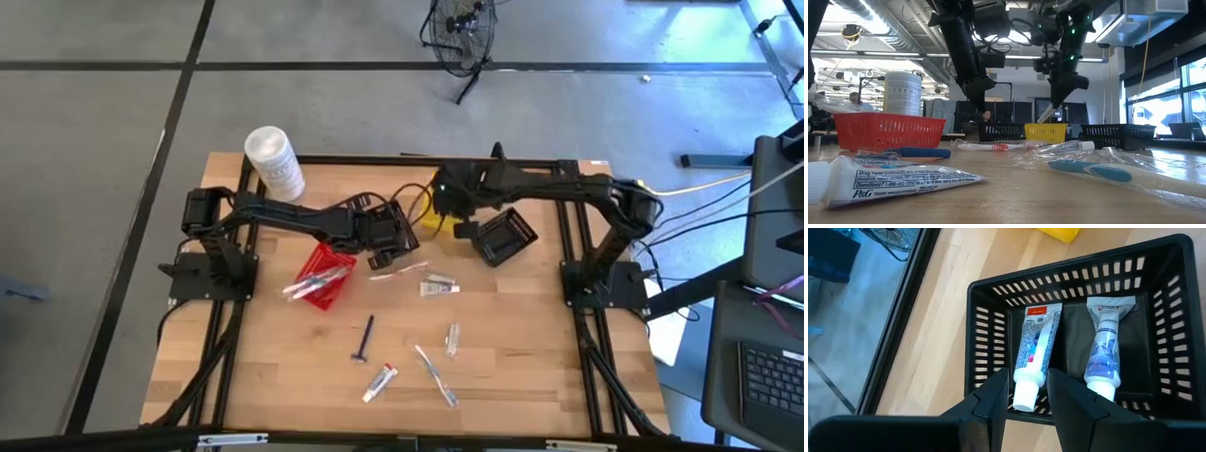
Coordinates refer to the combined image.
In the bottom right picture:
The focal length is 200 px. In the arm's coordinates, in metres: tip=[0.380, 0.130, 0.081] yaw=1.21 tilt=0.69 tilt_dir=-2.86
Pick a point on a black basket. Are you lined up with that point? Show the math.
Black basket: pixel (988, 321)
Going straight down, the gripper lands at: (1062, 377)
Error right in the image ~ -0.060 m
Error up in the image ~ 0.053 m
Image right, in the arm's axes = (cos(yaw), sin(yaw)) = (cos(1.21), sin(1.21)) = (0.353, 0.936)
Image up, in the arm's axes = (-sin(yaw), cos(yaw)) = (-0.936, 0.353)
Move = error right * image right + error up * image up = -0.060 * (0.353, 0.936) + 0.053 * (-0.936, 0.353) = (-0.071, -0.037) m
New position = tip + move = (0.380, 0.130) + (-0.071, -0.037) = (0.309, 0.093) m
Length of the move = sqrt((-0.071)**2 + (-0.037)**2) = 0.080 m
Lined up (within 0.02 m)? 0.080 >= 0.02, so no
